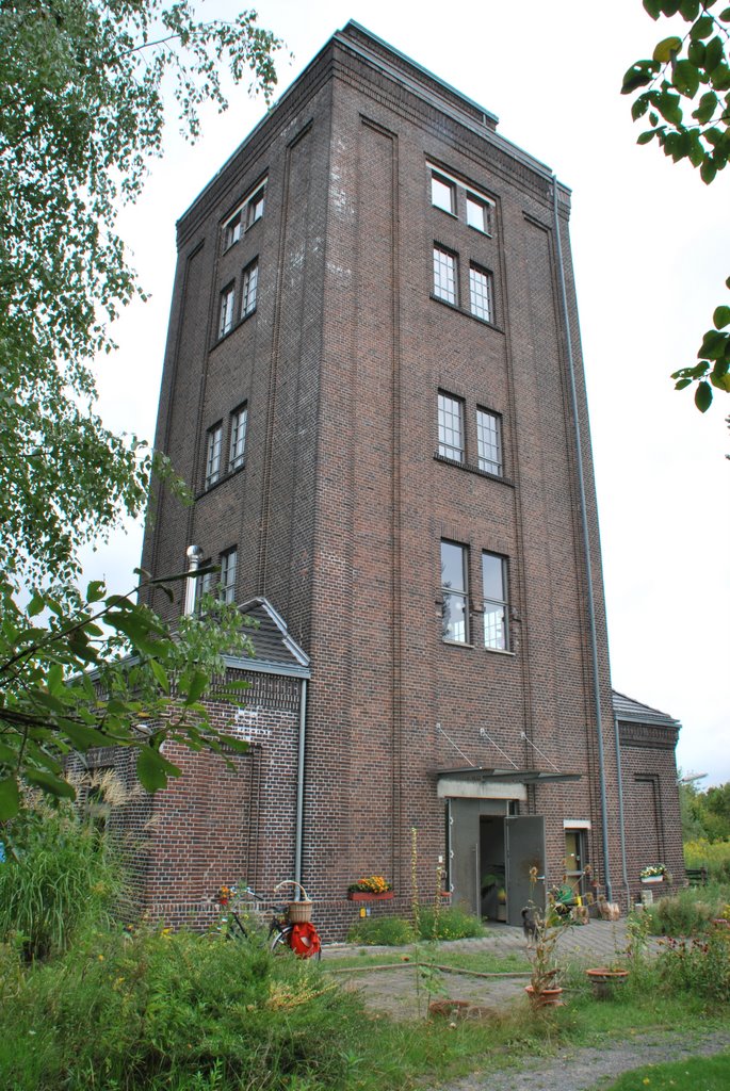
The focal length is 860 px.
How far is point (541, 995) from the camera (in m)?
8.156
